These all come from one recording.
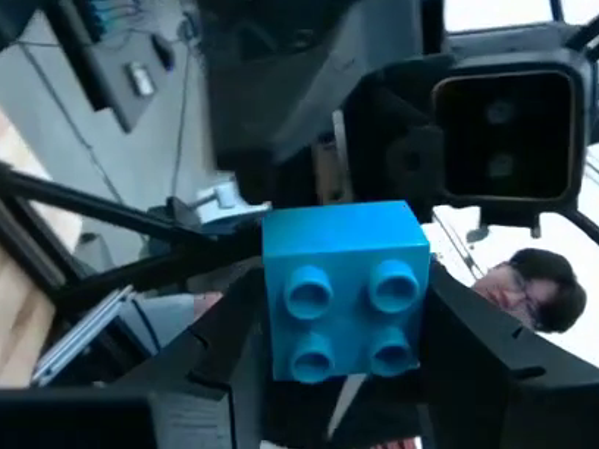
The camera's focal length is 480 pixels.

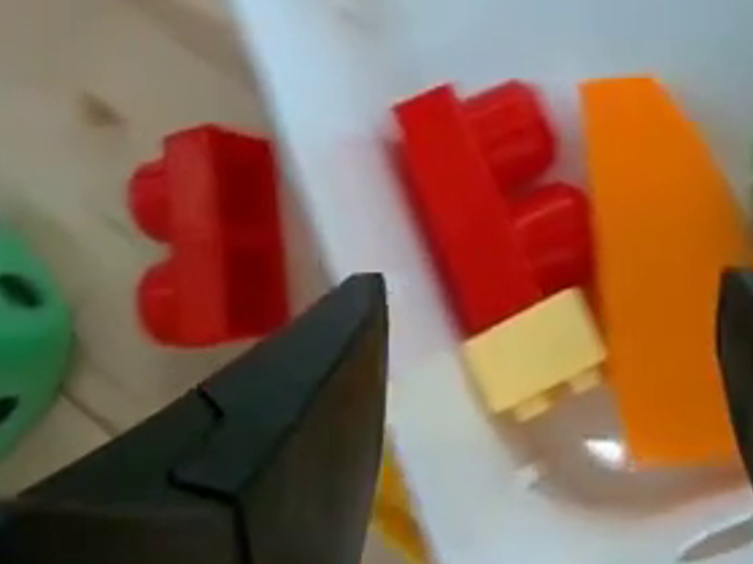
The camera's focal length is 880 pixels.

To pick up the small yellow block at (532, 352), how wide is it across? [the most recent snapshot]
21 millimeters
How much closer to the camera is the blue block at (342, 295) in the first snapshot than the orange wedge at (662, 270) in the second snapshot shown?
122 millimeters
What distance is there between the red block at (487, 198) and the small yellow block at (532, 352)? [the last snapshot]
41 millimeters
